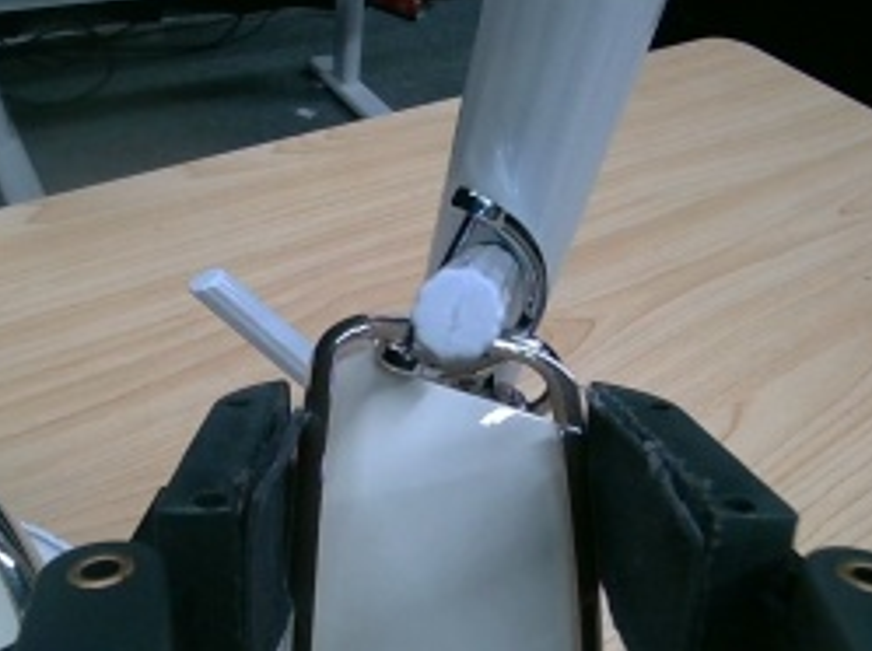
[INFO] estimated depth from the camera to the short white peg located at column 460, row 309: 8 cm
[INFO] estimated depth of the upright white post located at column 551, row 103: 7 cm
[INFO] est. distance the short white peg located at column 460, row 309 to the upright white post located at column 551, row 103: 2 cm
